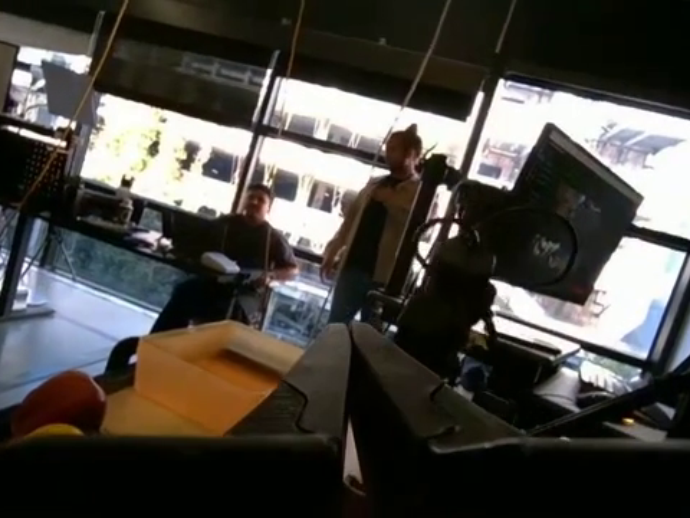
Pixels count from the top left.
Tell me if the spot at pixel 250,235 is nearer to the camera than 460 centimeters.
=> Yes.
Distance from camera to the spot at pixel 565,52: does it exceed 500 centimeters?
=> No.
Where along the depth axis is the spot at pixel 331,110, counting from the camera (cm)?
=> ~336.1 centimeters.
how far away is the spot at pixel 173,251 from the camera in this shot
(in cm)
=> ~233.3 centimeters.
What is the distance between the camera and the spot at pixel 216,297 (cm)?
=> ~228.6 centimeters.
